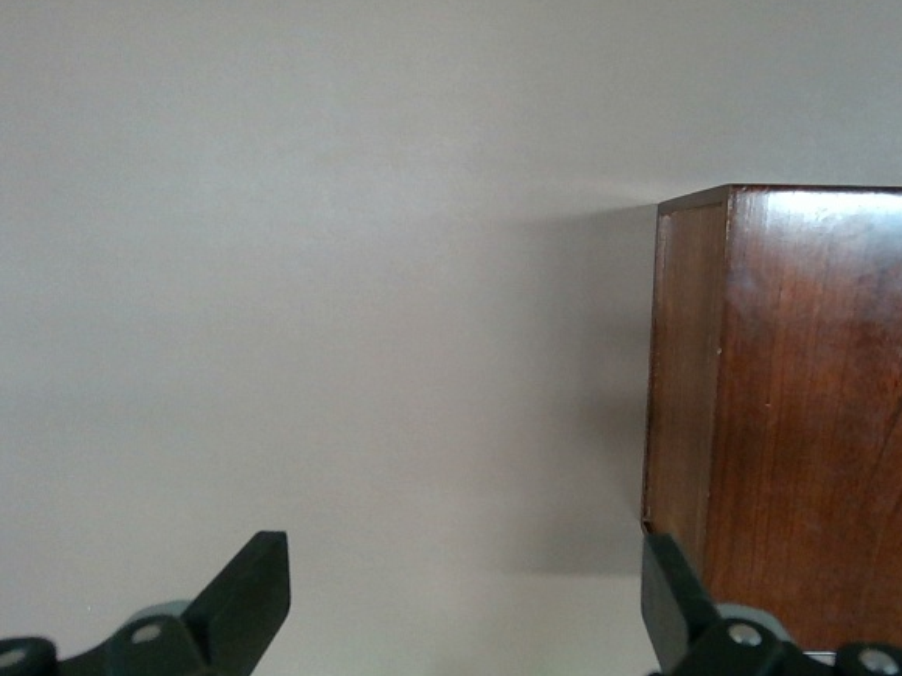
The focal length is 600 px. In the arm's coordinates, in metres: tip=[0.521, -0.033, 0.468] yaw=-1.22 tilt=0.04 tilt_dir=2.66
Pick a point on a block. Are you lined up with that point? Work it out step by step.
Block: at (820, 423)
Where the gripper would land: (506, 344)
Gap right in the image ≈ 0.226 m
Gap up in the image ≈ -0.032 m
Image right, in the arm's axes = (cos(yaw), sin(yaw)) = (cos(-1.22), sin(-1.22)) = (0.344, -0.939)
Image up, in the arm's axes = (-sin(yaw), cos(yaw)) = (0.939, 0.344)
Move = gap right × image right + gap up × image up = 0.226 × (0.344, -0.939) + (-0.032) × (0.939, 0.344) = (0.048, -0.223) m
Goal = tip + move = (0.521, -0.033) + (0.048, -0.223) = (0.569, -0.256) m
Distance to move = √(0.048² + (-0.223)²) = 0.228 m
Lined up (within 0.02 m)? 0.228 ≥ 0.02, so no
